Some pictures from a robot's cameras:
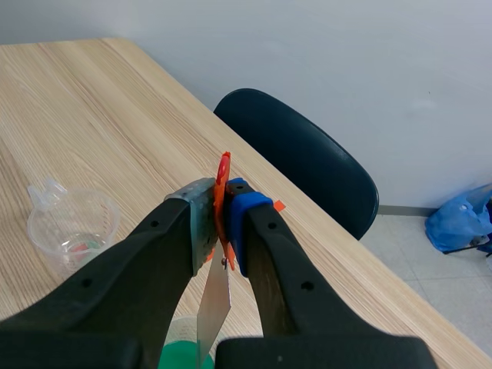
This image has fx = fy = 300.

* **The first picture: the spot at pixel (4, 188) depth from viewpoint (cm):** 43
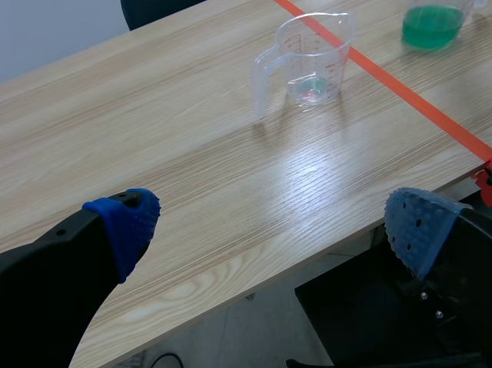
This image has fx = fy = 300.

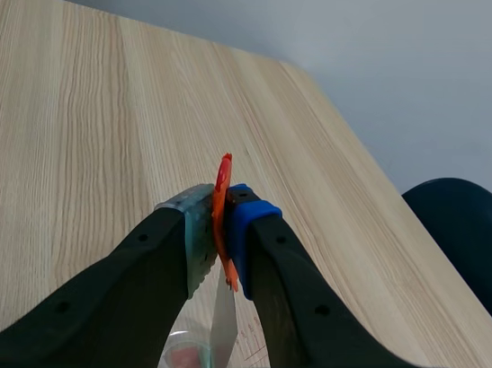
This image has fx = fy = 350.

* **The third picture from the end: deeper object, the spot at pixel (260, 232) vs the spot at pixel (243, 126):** spot at pixel (243, 126)
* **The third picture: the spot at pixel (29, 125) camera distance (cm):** 34
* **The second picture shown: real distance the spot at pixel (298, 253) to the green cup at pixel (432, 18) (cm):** 37
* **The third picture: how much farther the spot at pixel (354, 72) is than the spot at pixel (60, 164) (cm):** 40
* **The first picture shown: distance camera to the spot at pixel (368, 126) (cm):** 120
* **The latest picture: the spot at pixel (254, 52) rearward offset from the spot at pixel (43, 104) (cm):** 38
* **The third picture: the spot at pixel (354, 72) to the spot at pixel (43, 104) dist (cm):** 58
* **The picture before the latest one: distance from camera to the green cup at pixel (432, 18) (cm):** 40
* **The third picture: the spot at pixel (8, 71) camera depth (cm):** 38
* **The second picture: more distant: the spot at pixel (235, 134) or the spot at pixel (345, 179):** spot at pixel (235, 134)
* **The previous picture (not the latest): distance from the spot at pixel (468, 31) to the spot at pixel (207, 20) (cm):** 44
